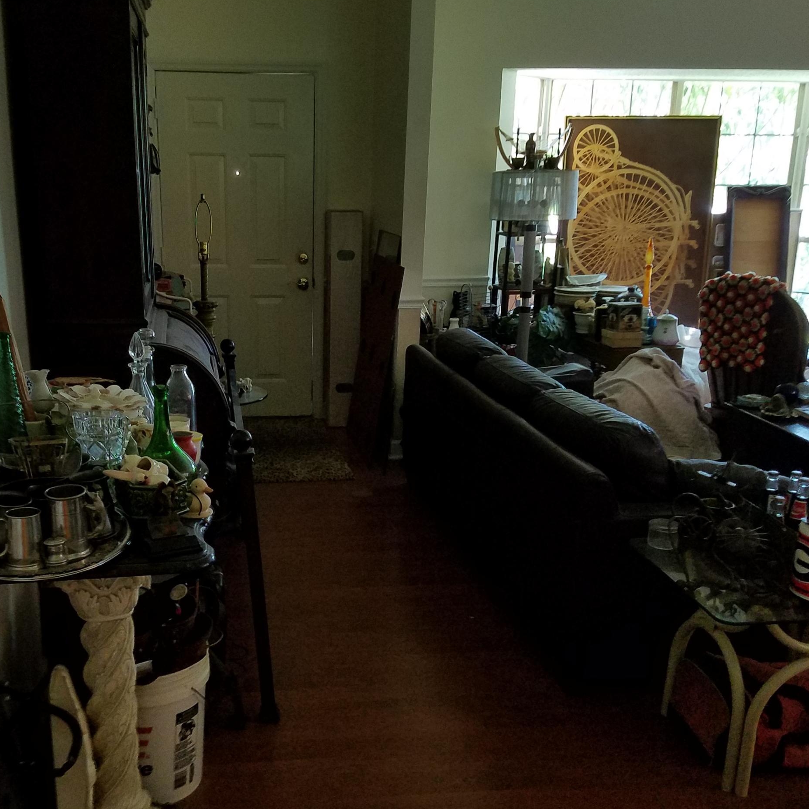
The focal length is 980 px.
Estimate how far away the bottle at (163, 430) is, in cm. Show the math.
Opposite edges: (153, 385), (187, 478)
Actual span ~ 24.2 cm
Apparent span = sqrt((187 - 153)**2 + (478 - 385)**2) = 99 px
Distance from the camera = focal length * actual span / apparent span = 980 * 24.2 / 99 = 239.6 cm
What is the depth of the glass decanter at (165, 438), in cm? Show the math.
Opposite edges: (152, 385), (187, 478)
Actual span ~ 24.2 cm
Apparent span = sqrt((187 - 152)**2 + (478 - 385)**2) = 99 px
Distance from the camera = focal length * actual span / apparent span = 980 * 24.2 / 99 = 239.6 cm
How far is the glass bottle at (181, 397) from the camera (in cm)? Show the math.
Opposite edges: (179, 364), (183, 431)
Actual span ~ 19.7 cm
Apparent span = sqrt((183 - 179)**2 + (431 - 364)**2) = 67 px
Distance from the camera = focal length * actual span / apparent span = 980 * 19.7 / 67 = 288.1 cm
